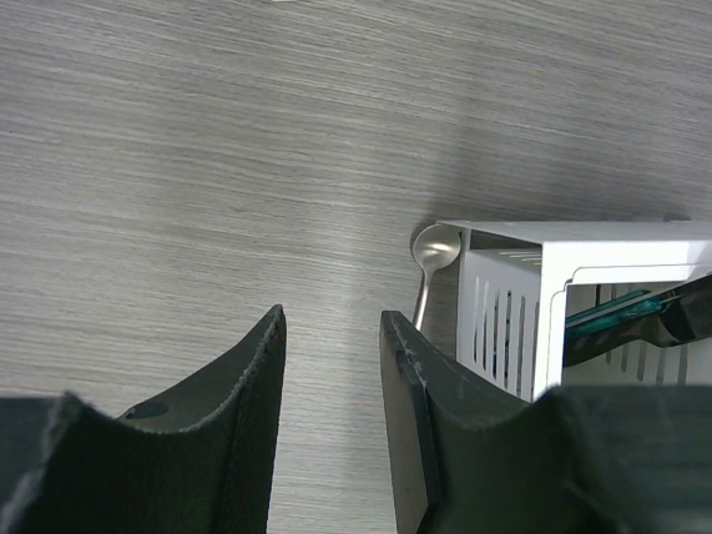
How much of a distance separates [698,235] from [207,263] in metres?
0.256

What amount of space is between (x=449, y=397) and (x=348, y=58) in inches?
9.99

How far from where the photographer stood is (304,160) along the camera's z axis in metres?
0.294

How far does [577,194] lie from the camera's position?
325mm

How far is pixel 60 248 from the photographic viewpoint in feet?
0.913

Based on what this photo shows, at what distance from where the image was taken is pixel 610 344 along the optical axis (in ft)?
0.782

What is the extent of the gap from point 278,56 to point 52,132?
0.442 ft

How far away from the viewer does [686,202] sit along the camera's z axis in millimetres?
339

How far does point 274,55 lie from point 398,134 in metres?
0.086

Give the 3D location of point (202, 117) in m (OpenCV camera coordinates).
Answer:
(-0.089, -0.087, 0.281)

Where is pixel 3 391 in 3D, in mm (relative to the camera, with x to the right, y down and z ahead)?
(-209, 73, 284)

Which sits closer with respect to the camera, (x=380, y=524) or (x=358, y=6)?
(x=358, y=6)

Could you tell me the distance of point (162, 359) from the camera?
297 mm

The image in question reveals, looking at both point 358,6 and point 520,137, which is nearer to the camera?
point 358,6

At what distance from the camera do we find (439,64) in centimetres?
29.8

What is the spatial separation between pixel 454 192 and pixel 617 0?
16.3cm

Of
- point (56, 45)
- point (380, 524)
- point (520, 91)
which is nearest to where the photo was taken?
point (56, 45)

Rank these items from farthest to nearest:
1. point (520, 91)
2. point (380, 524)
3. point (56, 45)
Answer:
point (380, 524) > point (520, 91) > point (56, 45)

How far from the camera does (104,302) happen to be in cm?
28.6

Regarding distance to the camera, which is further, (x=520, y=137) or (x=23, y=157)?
(x=520, y=137)

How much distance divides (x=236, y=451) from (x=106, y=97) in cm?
26.4

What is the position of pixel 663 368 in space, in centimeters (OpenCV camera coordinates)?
(14.7, 4.9, 23.5)

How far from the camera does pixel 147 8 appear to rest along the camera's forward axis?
10.56 inches
